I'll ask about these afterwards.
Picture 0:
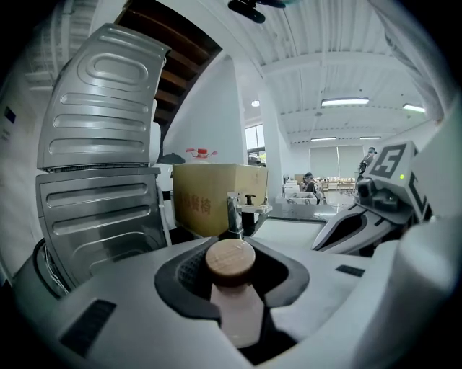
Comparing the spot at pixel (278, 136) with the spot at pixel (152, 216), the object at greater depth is the spot at pixel (278, 136).
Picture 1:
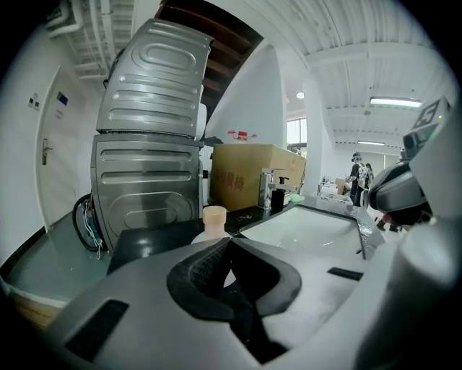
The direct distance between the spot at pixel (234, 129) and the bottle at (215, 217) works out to 160cm.
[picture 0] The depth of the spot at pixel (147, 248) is 38cm.
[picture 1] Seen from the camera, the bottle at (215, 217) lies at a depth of 12cm.
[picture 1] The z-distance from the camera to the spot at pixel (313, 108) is 127cm.
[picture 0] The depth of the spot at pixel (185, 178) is 67cm.
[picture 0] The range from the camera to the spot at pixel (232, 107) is 105cm.
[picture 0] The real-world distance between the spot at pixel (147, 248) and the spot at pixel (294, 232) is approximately 66cm.
